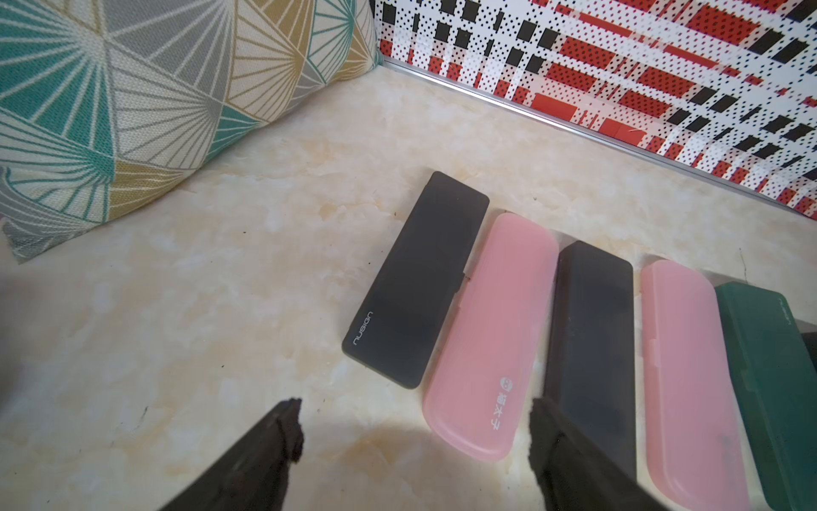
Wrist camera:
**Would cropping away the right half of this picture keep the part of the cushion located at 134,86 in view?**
Yes

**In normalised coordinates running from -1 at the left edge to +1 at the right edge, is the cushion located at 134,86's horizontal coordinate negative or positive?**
Negative

